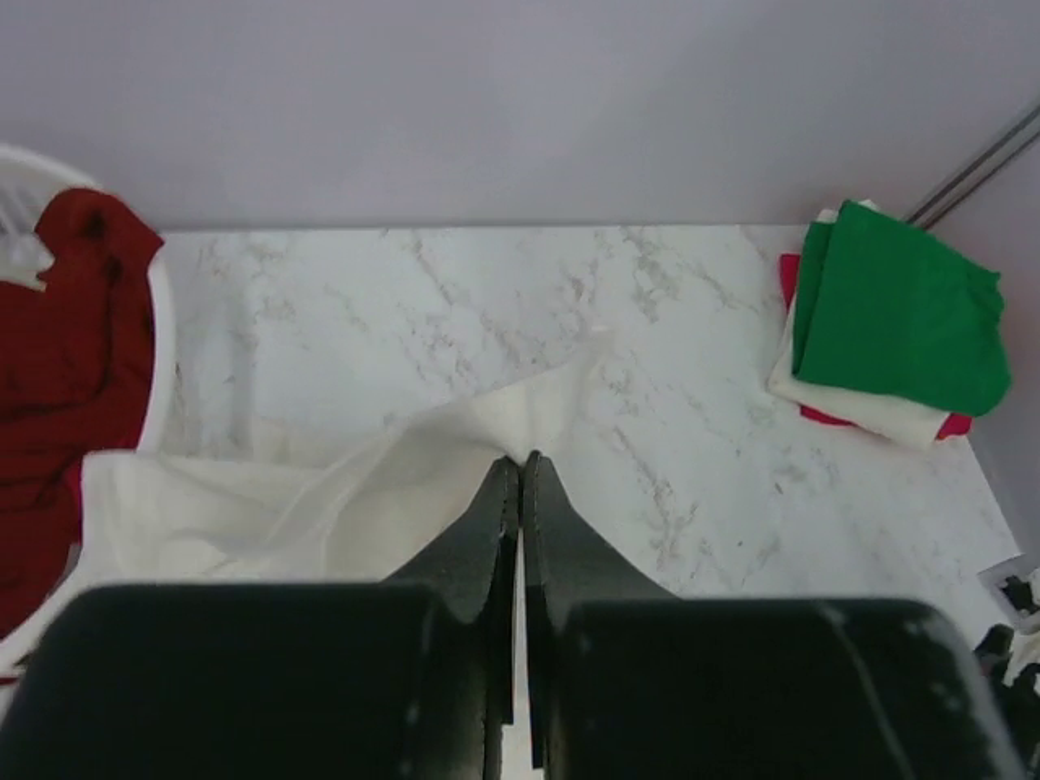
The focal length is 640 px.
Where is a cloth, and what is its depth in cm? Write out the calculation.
Position in the image: (77, 348)
Edges: (57, 578), (86, 191)
Apparent span = √((86 − 57)² + (578 − 191)²) = 388 px
Real span ≈ 27.9 cm
Distance = focal length × real span / apparent span = 640 × 27.9 / 388 = 46.0 cm
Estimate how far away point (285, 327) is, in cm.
62.4
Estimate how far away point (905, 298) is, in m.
0.666
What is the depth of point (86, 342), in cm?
50.7
